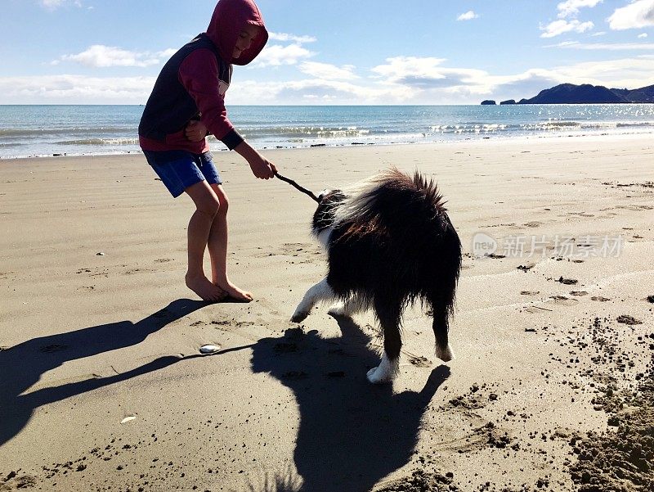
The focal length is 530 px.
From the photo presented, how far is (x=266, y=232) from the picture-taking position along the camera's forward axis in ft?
17.7

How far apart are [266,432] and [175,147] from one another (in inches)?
83.9

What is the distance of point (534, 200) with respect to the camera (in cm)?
681

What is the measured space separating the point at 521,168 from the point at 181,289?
7944 millimetres

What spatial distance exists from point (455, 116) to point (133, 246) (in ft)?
163

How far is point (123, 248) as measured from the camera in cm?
488

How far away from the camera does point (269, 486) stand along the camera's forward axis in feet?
6.30

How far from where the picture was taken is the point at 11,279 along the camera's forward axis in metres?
4.01

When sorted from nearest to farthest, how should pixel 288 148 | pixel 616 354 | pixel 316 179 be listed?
pixel 616 354 < pixel 316 179 < pixel 288 148

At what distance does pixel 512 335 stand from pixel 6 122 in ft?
119

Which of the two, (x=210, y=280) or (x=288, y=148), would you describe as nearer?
(x=210, y=280)

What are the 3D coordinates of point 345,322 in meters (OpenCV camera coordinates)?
(0.12, 0.50, 3.42)

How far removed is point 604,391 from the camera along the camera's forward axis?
8.12ft

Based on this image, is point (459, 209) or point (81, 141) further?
point (81, 141)

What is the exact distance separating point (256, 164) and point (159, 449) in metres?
1.70

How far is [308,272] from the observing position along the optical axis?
426 centimetres

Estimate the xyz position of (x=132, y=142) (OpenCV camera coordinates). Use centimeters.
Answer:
(-671, -358, 1817)

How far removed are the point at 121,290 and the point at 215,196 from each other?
1.04m

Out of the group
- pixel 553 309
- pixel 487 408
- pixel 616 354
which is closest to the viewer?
pixel 487 408

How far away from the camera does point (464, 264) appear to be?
4379 millimetres

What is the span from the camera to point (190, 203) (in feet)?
22.3

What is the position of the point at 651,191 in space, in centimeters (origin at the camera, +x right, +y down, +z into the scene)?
(437, -73, 711)

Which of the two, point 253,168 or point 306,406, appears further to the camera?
point 253,168
